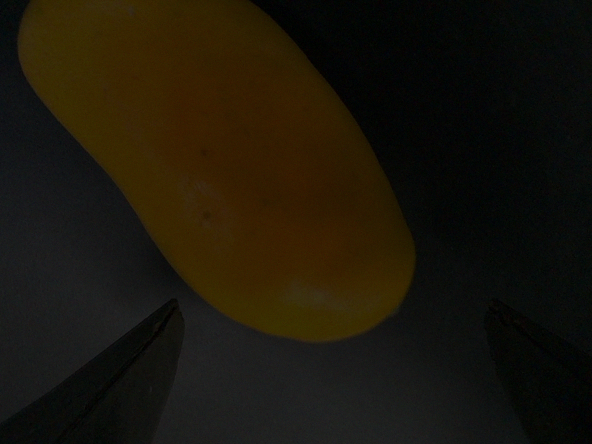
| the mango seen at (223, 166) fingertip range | 1.9in |
